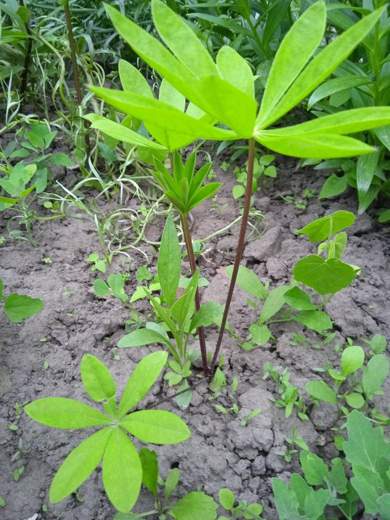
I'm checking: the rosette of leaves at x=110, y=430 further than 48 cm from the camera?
no

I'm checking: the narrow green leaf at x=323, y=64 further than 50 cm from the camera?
no

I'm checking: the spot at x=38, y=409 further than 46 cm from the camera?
no

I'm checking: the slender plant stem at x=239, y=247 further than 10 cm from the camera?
yes

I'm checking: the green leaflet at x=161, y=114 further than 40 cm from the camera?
no

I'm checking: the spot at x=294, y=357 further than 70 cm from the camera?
no

